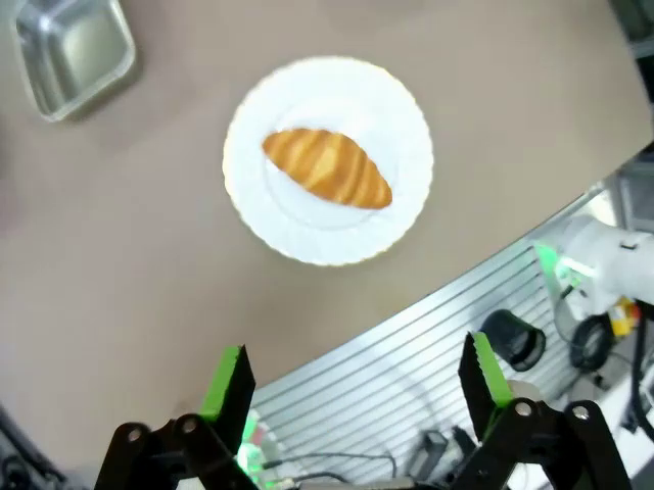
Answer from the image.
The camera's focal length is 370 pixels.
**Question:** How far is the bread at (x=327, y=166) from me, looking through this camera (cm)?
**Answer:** 35.0 cm

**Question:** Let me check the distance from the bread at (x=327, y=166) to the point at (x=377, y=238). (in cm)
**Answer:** 10.4 cm

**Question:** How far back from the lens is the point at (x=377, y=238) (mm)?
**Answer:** 407 mm

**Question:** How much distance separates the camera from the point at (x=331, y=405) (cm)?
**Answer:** 62.0 cm

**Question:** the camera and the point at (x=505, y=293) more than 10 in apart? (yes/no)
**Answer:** Yes

